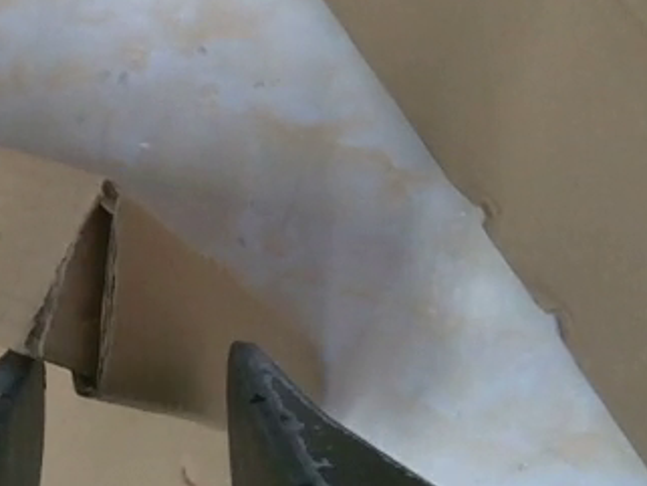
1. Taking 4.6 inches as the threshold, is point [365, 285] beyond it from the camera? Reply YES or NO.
YES
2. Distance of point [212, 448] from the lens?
10.2 inches
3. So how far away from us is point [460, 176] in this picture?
9.5 inches
